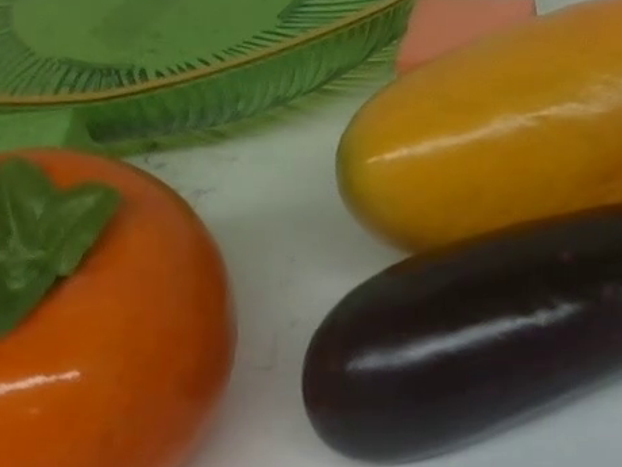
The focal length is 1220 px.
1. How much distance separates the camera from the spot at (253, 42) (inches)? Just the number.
16.4
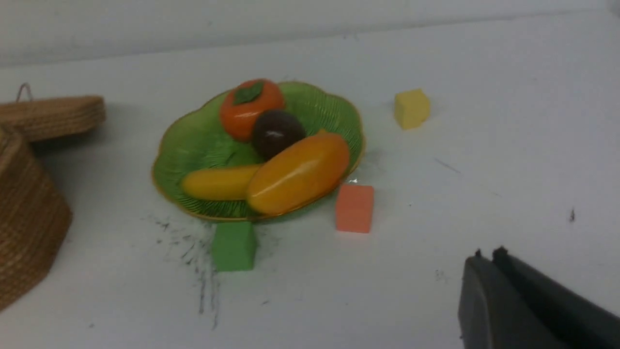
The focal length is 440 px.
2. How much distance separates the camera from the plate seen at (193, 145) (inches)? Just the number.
21.7
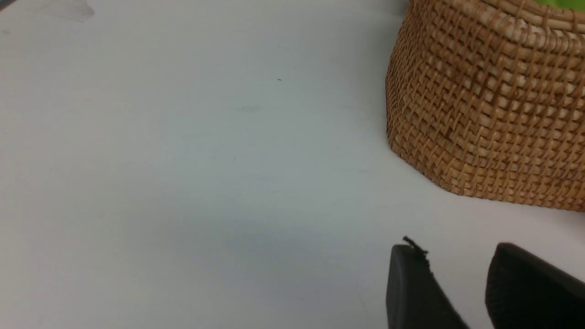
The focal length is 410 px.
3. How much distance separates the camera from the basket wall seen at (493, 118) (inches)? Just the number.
9.1
